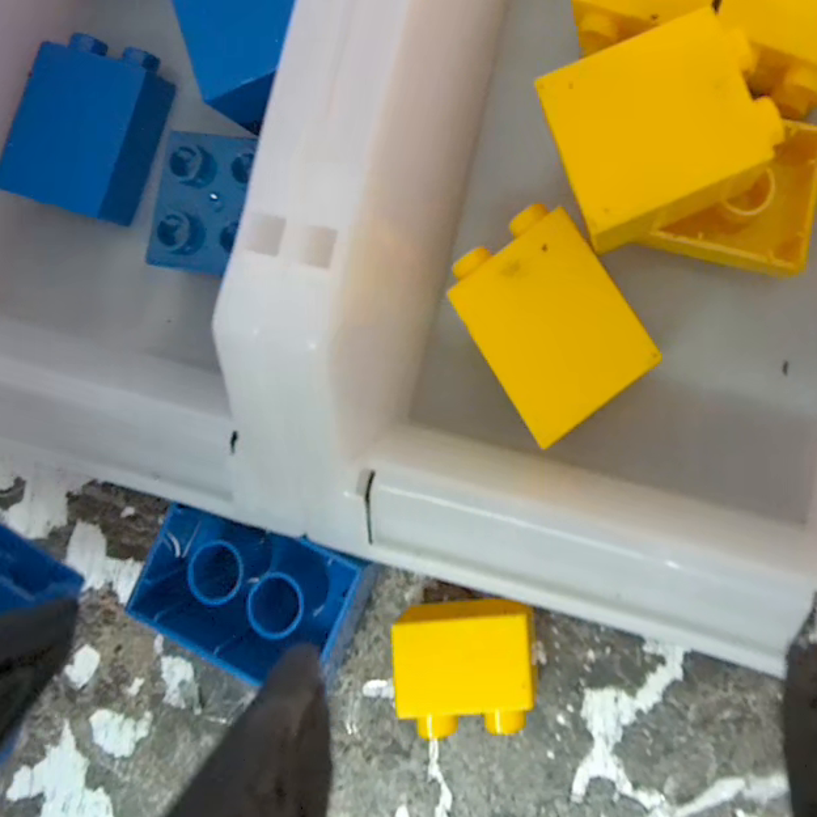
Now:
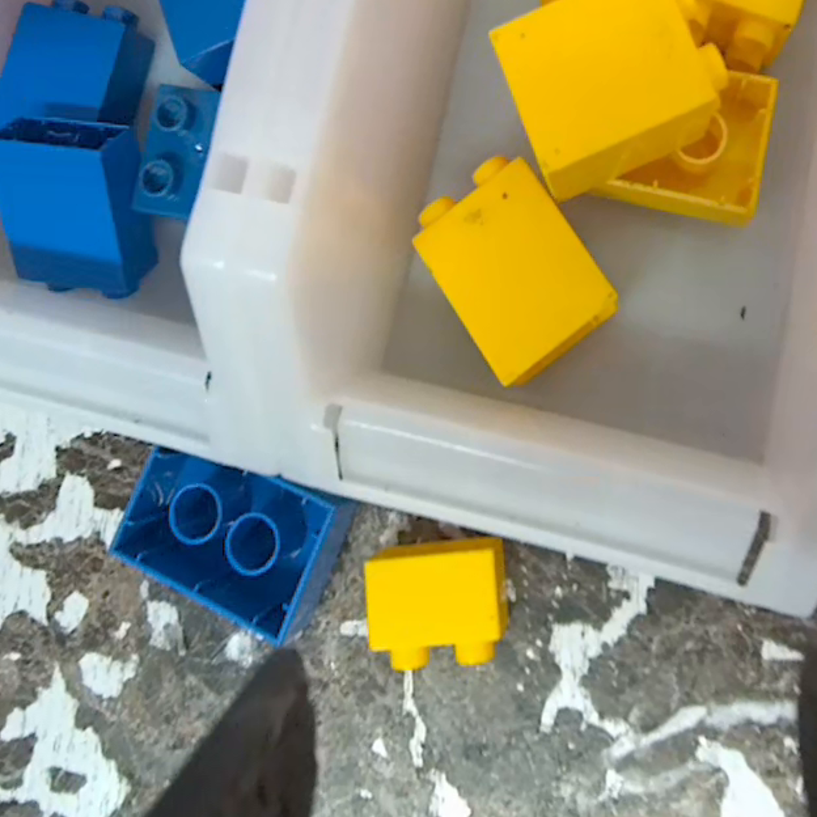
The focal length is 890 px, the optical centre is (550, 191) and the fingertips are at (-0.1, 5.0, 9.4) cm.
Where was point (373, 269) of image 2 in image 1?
[403, 317]
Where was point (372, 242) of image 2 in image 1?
[402, 289]
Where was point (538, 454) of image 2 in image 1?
[579, 524]
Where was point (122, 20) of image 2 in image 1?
[143, 63]
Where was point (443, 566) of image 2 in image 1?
[472, 630]
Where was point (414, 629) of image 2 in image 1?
[442, 697]
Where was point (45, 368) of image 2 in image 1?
[57, 419]
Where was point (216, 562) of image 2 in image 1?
[236, 623]
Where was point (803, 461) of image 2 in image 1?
out of view
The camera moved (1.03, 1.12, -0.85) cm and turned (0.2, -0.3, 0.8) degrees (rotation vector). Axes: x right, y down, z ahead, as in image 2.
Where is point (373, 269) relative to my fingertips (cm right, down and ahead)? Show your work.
Match in image 1: (403, 317)
Lens distortion: small
With the camera's turn undone = (403, 317) rotated by (-0.2, 0.3, -0.8) degrees = (410, 322)
Disparity in y = 322 - 269 = 53 px
Pixels from centre = 322 - 191 = 131 px
Depth = (focal length * move down - pixels from centre * move ahead) / disparity = (890 * 1.12 - 131 * (-0.85)) / 53 = (996.8 - (-111.35)) / 53 = 1108.15 / 53 = 20.9 cm
Right of the camera = (x - centre x) * depth / focal length = (373 - 550) * 20.9 / 890 = -4.2 cm
Down from the camera = (y - centre y) * depth / focal length = (269 - 191) * 20.9 / 890 = 1.8 cm
Offset = (right, down, depth) - fingertips = (-4.2, 1.8, 20.9) - (-0.1, 5.0, 9.4) = (-4.1, -3.2, 11.5) cm
Would the fingertips close on that exact spot? no
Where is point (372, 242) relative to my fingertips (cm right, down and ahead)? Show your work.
Match in image 1: (402, 289)
Lens distortion: small
With the camera's turn undone = (402, 289) rotated by (-0.2, 0.3, -0.8) degrees = (408, 294)
Disparity in y = 294 - 242 = 52 px
Pixels from centre = 294 - 191 = 103 px
Depth = (focal length * move down - pixels from centre * move ahead) / disparity = (890 * 1.12 - 103 * (-0.85)) / 52 = (996.8 - (-87.55)) / 52 = 1084.35 / 52 = 20.9 cm
Right of the camera = (x - centre x) * depth / focal length = (372 - 550) * 20.9 / 890 = -4.2 cm
Down from the camera = (y - centre y) * depth / focal length = (242 - 191) * 20.9 / 890 = 1.2 cm
Offset = (right, down, depth) - fingertips = (-4.2, 1.2, 20.9) - (-0.1, 5.0, 9.4) = (-4.1, -3.8, 11.5) cm
Would the fingertips close on that exact spot? no
